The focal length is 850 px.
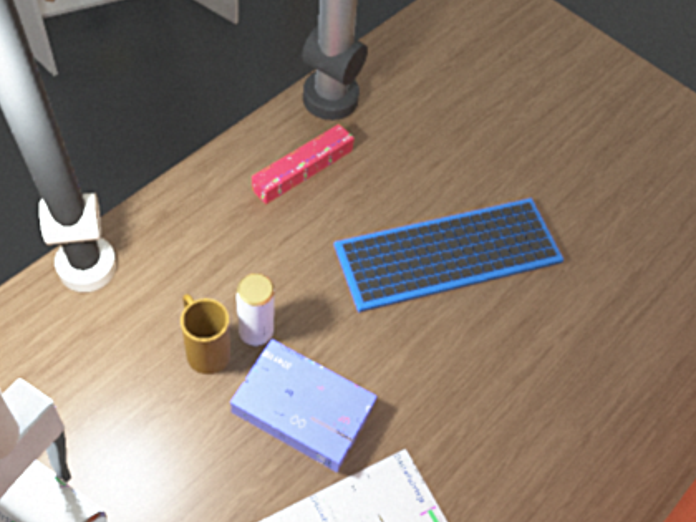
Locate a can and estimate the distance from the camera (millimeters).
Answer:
(256, 309), 1194 millimeters

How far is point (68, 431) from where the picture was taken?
3.949ft

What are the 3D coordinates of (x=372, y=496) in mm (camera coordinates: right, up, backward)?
(33, -327, -1196)

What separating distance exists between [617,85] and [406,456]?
87.1 cm

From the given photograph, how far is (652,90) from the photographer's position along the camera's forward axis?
1.656 m

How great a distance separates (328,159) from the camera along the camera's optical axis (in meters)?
1.473

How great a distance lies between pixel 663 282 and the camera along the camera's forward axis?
1426 mm

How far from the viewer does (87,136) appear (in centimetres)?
254.6

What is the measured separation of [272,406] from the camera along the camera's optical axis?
1208 mm

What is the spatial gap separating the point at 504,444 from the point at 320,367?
0.955ft

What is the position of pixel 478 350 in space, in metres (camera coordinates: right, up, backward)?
(0.202, -0.138, -1.329)

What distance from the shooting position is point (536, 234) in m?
1.435

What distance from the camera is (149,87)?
2.670m

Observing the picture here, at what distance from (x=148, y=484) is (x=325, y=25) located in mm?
758

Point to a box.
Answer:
(302, 164)
